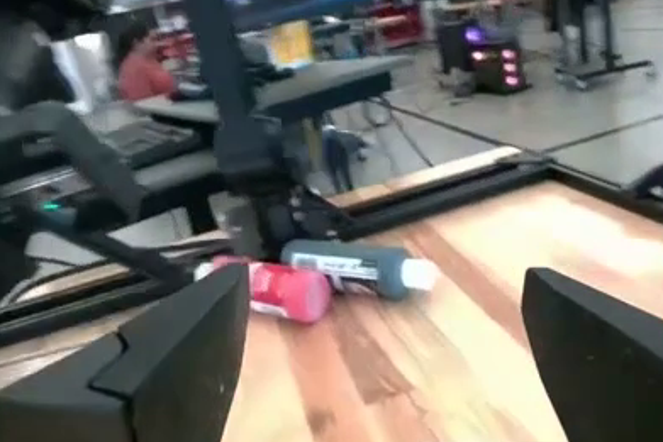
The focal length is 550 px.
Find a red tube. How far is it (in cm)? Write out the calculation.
Location: (285, 290)
Edge pixels: (261, 313), (269, 263)
Apparent span = √((269 - 261)² + (313 - 263)²) = 51 px
Real span ≈ 4.9 cm
Depth = focal length × real span / apparent span = 550 × 4.9 / 51 = 52.8 cm
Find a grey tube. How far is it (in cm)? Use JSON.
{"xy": [362, 268], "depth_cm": 53.1}
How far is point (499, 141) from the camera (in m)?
3.759
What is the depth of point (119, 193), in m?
0.200
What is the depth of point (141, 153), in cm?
103.2
